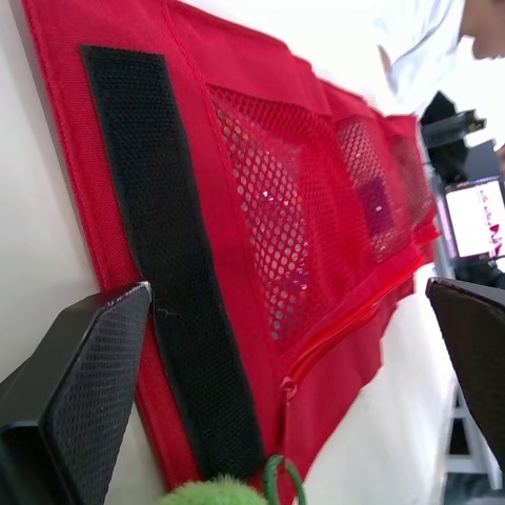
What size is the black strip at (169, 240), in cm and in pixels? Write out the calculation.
Real size ≈ 11.5 cm
Edge pixels: (121, 50), (229, 473)
Size in pixels = √((229 - 121)² + (473 - 50)²) = 437 px
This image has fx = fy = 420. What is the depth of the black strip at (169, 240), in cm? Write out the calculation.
Distance = focal length × real size / size in pixels = 420 × 11.5 / 437 = 11.1 cm
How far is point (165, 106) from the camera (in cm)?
11.6
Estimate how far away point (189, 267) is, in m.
0.112
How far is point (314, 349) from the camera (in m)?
0.157
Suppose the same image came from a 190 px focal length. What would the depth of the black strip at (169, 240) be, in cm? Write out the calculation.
Distance = focal length × real size / size in pixels = 190 × 11.5 / 437 = 5.0 cm
